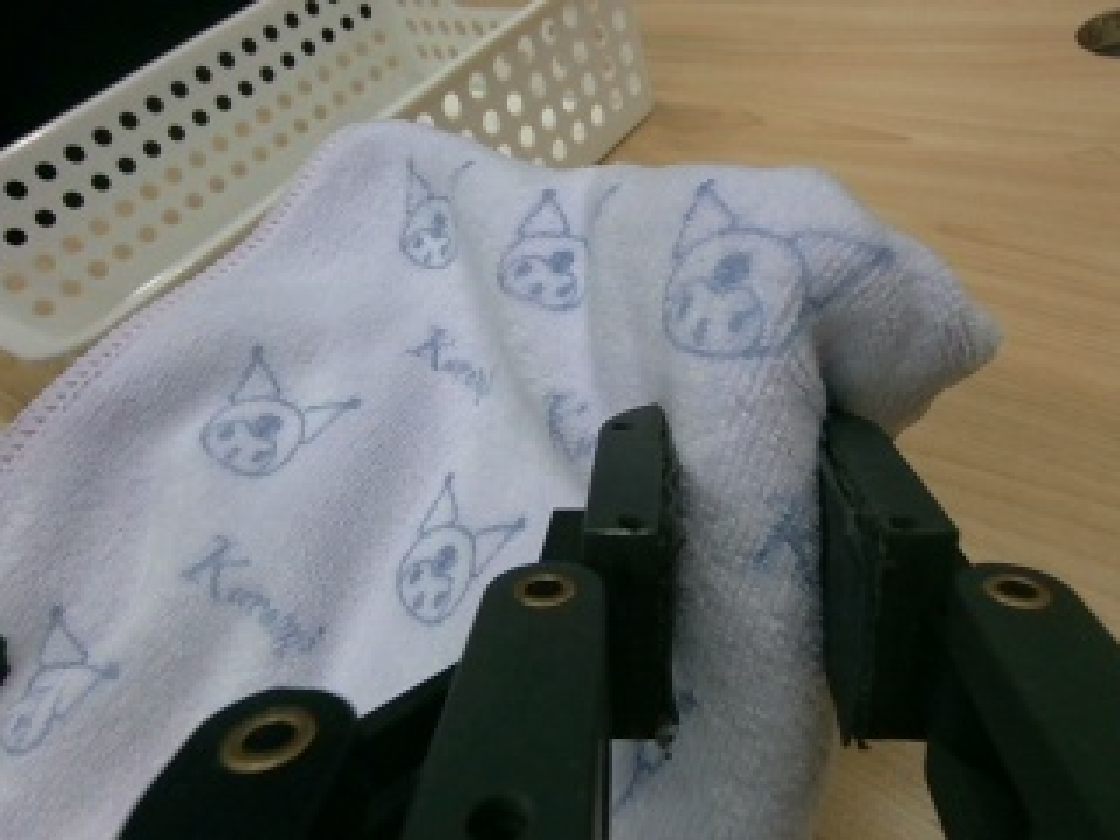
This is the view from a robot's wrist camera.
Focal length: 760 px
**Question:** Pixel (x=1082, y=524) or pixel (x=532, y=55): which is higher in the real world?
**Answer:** Pixel (x=532, y=55) is higher.

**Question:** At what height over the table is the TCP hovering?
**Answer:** I'd estimate 0.094 m.

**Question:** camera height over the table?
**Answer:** The camera is at 0.182 m.

